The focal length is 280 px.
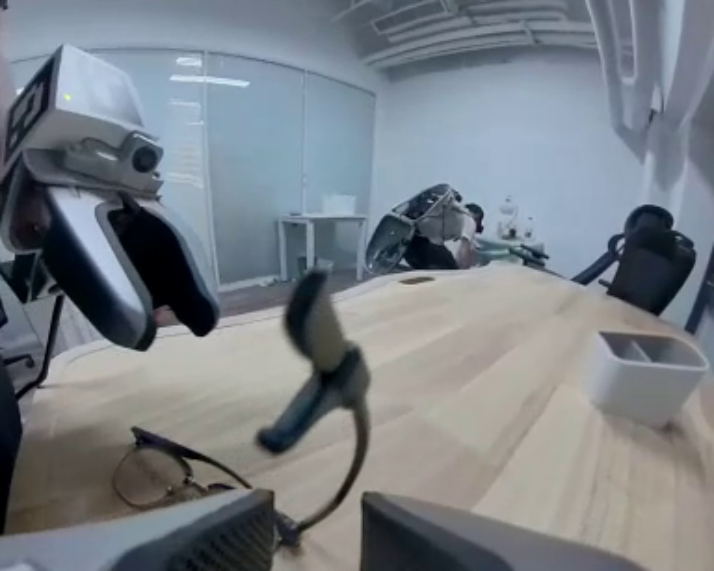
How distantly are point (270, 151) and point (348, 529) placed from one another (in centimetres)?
338.9

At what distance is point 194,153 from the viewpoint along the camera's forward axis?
7.969 feet

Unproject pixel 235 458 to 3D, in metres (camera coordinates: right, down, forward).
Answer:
(-0.084, 0.118, 0.157)

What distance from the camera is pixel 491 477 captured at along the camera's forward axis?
0.164 metres

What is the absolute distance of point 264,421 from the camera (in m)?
0.198

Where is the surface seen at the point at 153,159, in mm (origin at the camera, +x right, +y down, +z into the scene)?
(-129, -91, 156)

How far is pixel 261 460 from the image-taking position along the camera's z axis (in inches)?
6.28

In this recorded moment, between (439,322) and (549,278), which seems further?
(549,278)

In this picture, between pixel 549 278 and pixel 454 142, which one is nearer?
pixel 549 278

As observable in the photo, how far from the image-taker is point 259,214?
9.983 feet

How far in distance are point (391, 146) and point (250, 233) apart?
221.6cm

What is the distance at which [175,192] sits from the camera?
7.846 ft

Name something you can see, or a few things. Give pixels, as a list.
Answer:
- small white tray (642, 369)

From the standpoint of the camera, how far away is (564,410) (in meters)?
0.244

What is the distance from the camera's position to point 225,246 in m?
2.861

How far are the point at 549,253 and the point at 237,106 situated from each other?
343.8 cm

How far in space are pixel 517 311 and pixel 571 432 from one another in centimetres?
35.0

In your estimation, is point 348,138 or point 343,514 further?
point 348,138
